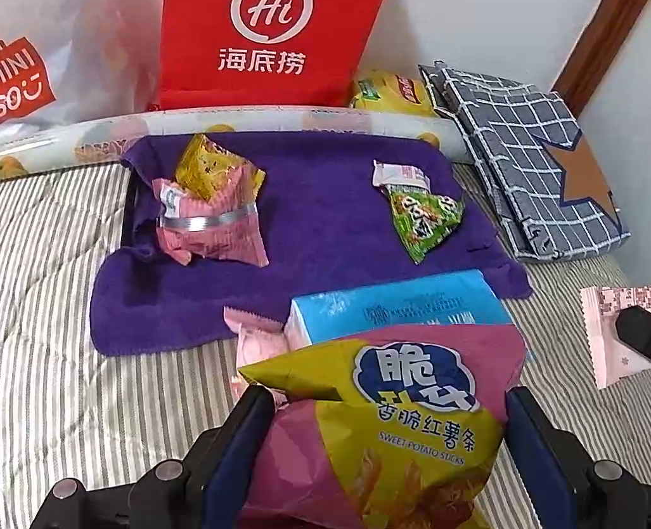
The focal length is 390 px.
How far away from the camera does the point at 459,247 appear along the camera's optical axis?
37.4 cm

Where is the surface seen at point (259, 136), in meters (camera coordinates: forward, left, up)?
(0.390, 0.072, 0.133)

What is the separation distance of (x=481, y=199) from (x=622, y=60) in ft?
1.479

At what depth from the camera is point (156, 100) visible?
1.467 ft

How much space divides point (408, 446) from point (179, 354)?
0.217m

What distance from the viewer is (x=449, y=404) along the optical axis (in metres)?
0.097

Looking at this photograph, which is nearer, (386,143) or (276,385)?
(276,385)

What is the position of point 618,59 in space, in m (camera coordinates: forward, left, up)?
(0.496, -0.519, 0.402)

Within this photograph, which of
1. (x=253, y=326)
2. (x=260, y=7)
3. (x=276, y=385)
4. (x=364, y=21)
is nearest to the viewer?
(x=276, y=385)

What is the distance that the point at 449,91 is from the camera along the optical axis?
45.6cm

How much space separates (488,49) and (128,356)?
0.664m

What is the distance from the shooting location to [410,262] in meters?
0.357

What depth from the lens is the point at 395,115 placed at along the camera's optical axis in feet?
1.470

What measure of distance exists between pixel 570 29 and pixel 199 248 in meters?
0.718

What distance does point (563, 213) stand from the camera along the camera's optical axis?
448mm

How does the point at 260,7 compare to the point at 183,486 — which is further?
the point at 260,7

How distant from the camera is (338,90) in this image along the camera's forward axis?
0.437 m

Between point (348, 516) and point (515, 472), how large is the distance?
0.777 feet

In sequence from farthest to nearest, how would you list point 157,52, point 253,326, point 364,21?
point 157,52 → point 364,21 → point 253,326

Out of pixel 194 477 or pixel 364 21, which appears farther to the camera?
pixel 364 21

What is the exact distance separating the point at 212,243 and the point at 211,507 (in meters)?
0.237

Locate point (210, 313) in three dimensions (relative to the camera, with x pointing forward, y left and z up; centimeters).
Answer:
(25.0, 7.7, -3.1)

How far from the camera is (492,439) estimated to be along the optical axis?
9.2cm
